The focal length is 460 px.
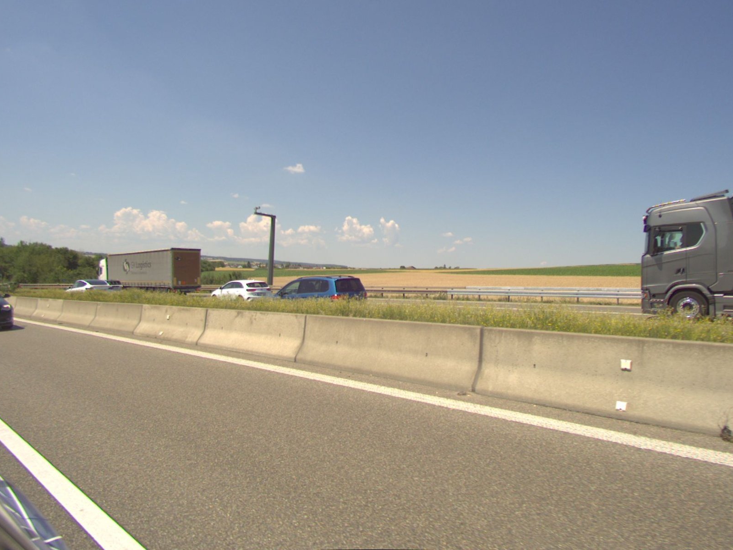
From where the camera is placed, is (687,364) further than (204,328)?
No

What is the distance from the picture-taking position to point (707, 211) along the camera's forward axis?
13.9 m

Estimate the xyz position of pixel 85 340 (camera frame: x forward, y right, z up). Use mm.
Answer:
(12016, -7268, -1643)

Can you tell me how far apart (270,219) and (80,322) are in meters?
30.8

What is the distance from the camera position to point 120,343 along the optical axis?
11.3 meters

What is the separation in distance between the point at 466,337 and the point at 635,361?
1966 mm

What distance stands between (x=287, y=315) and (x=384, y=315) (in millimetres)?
2670

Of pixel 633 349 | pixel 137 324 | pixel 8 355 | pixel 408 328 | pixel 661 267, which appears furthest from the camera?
pixel 661 267

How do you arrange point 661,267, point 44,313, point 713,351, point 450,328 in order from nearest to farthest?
1. point 713,351
2. point 450,328
3. point 661,267
4. point 44,313

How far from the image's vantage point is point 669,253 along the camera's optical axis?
14637 mm

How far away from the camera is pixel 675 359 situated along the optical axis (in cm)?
441

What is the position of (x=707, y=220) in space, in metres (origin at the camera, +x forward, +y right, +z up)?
(13.91, 10.56, 1.64)

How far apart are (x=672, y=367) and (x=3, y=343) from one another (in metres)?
14.2

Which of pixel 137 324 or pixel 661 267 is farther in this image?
pixel 661 267

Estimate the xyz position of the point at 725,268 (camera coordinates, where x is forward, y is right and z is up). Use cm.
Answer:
(1360, 1087, 19)

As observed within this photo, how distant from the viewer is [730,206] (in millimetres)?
13529

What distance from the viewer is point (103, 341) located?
38.5 ft

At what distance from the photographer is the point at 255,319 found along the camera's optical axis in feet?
30.0

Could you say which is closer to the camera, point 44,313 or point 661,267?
point 661,267

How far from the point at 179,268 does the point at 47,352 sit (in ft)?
95.6

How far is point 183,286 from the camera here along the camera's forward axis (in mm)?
37827

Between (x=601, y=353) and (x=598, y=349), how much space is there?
0.07 m

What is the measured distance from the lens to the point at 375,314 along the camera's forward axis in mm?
8658
